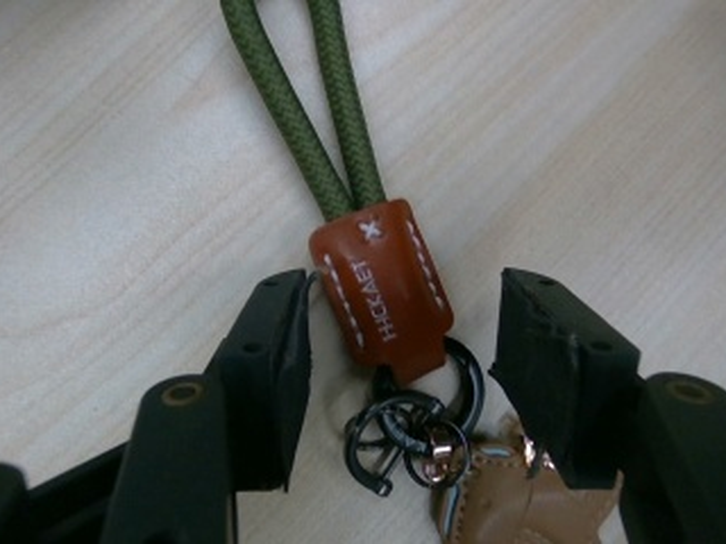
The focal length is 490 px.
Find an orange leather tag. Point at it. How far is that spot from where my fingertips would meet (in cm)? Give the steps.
Where the fingertips would meet: pixel (407, 304), depth ~ 11.4 cm
Orange leather tag: pixel (370, 255), depth ~ 10.3 cm
Forward = object depth - fingertip depth = 10.3 - 11.4 = -1.1 cm
Right of the fingertips ~ -0.8 cm
Down from the fingertips ~ -1.1 cm
Straight-line distance = sqrt(forward**2 + right**2 + down**2) = sqrt((-1.1)**2 + (-0.8)**2 + (-1.1)**2) = 1.7 cm
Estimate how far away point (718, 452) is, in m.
0.054
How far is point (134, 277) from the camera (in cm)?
11.0
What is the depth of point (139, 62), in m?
0.110
